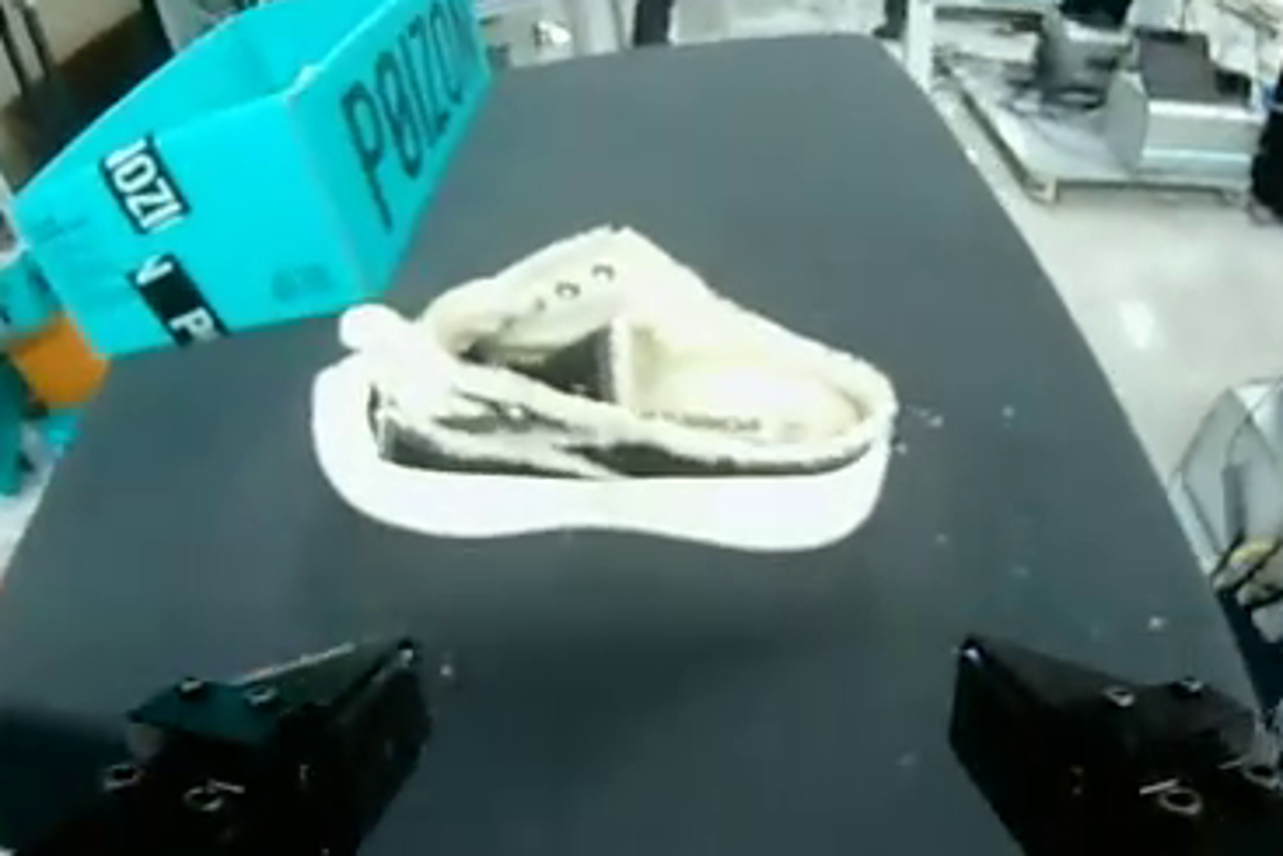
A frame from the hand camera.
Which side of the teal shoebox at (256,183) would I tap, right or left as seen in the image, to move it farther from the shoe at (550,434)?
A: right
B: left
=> A: right
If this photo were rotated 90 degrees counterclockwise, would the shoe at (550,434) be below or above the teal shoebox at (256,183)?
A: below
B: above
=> B: above
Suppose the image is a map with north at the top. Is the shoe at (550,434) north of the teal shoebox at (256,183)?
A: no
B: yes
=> A: no
